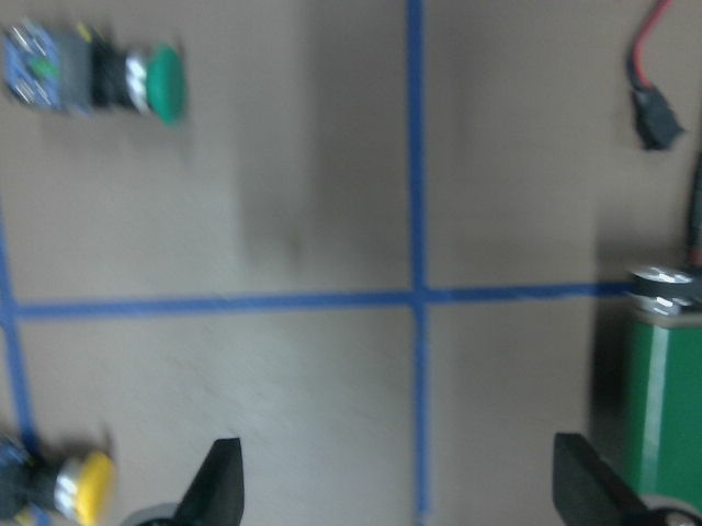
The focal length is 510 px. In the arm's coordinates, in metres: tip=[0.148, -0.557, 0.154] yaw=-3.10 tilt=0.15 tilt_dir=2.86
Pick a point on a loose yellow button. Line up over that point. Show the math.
Loose yellow button: at (66, 487)
Going straight down, the gripper lands at: (340, 317)
Error right in the image ≈ -0.158 m
Error up in the image ≈ -0.080 m
Image right, in the arm's axes = (cos(yaw), sin(yaw)) = (cos(-3.10), sin(-3.10)) = (-0.999, -0.042)
Image up, in the arm's axes = (-sin(yaw), cos(yaw)) = (0.042, -0.999)
Move = error right * image right + error up * image up = -0.158 * (-0.999, -0.042) + (-0.080) * (0.042, -0.999) = (0.154, 0.087) m
Goal = tip + move = (0.148, -0.557) + (0.154, 0.087) = (0.302, -0.470) m
Length of the move = sqrt(0.154^2 + 0.087^2) = 0.177 m
Lined up before moving (within 0.02 m)? 0.177 >= 0.02, so no
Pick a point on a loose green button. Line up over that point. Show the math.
Loose green button: at (104, 82)
Going straight down, the gripper lands at: (340, 317)
Error right in the image ≈ -0.115 m
Error up in the image ≈ 0.135 m
Image right, in the arm's axes = (cos(yaw), sin(yaw)) = (cos(-3.10), sin(-3.10)) = (-0.999, -0.042)
Image up, in the arm's axes = (-sin(yaw), cos(yaw)) = (0.042, -0.999)
Move = error right * image right + error up * image up = -0.115 * (-0.999, -0.042) + 0.135 * (0.042, -0.999) = (0.121, -0.130) m
Goal = tip + move = (0.148, -0.557) + (0.121, -0.130) = (0.269, -0.687) m
Length of the move = sqrt(0.121^2 + (-0.130)^2) = 0.178 m
Lined up before moving (within 0.02 m)? 0.178 >= 0.02, so no
